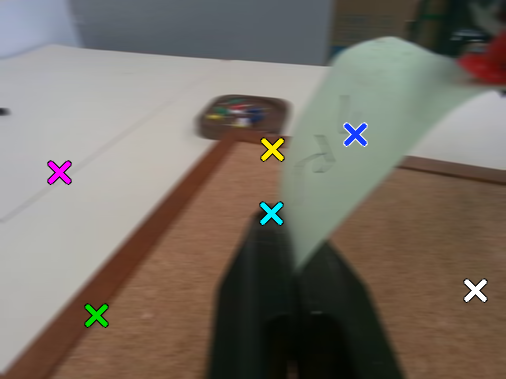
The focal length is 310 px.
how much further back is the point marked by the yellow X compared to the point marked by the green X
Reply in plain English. Behind the point marked by the green X, at a greater camera distance, sits the point marked by the yellow X, by 12.0 centimeters.
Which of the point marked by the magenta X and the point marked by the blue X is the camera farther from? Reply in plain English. Of the pair the point marked by the magenta X and the point marked by the blue X, the one farther out is the point marked by the magenta X.
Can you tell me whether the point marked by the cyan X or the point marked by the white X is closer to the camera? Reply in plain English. In this photo, of the point marked by the cyan X and the point marked by the white X, the one closer to the camera is the point marked by the cyan X.
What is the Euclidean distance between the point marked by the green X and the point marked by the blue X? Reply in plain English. Straight-line distance, the point marked by the green X to the point marked by the blue X: 13.9 centimeters.
